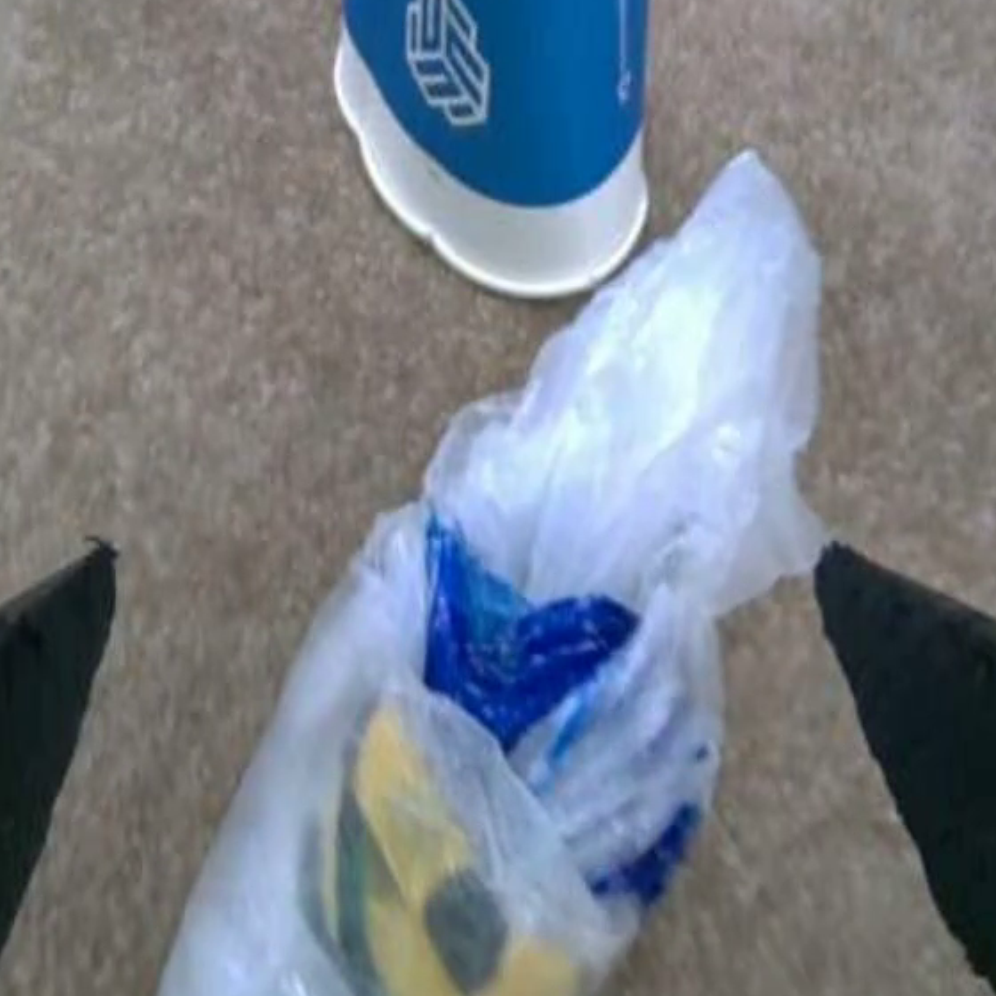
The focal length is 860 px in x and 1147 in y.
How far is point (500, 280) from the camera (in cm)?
23.9
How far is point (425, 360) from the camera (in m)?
0.234
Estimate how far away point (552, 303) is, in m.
0.241
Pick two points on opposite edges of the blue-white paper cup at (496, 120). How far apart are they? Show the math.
Physical size ≈ 8.6 cm
Edges: (347, 120), (641, 120)
Apparent size = 641 − 347 = 294 px
